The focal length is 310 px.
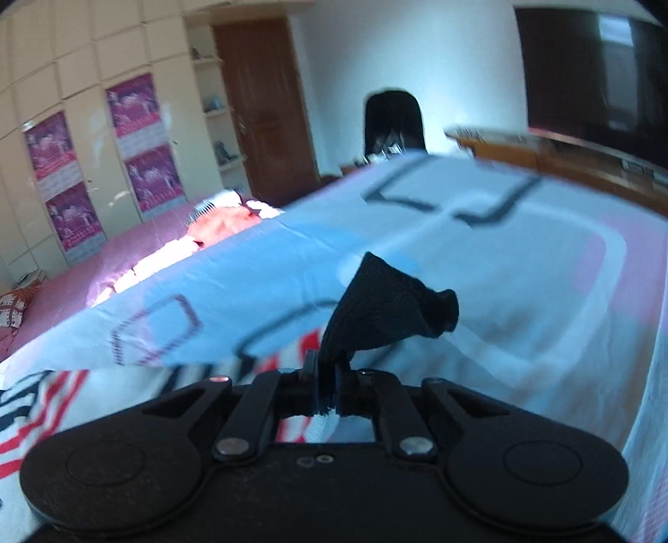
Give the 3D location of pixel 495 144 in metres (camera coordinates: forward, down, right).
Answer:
(1.339, -0.744, 0.874)

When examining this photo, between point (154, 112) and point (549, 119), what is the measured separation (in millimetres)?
2669

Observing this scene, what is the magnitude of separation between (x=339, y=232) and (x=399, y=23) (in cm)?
243.7

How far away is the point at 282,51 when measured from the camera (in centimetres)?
264.7

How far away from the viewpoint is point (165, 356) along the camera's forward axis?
24.7cm

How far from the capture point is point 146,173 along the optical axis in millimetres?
2087

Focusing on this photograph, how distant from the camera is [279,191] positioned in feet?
10.918

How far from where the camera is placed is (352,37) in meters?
2.141

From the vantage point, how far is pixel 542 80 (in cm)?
98.7

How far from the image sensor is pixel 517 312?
213 mm

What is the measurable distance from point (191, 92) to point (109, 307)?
245.9cm

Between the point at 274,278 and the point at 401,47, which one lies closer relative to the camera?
the point at 274,278

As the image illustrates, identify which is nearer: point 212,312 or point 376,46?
point 212,312

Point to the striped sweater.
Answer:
[38,414]

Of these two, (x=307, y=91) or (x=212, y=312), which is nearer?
(x=212, y=312)

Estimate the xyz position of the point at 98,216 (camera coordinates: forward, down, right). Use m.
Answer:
(1.965, -0.565, -1.848)

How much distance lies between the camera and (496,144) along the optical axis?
52.68 inches

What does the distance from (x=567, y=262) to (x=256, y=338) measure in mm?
297
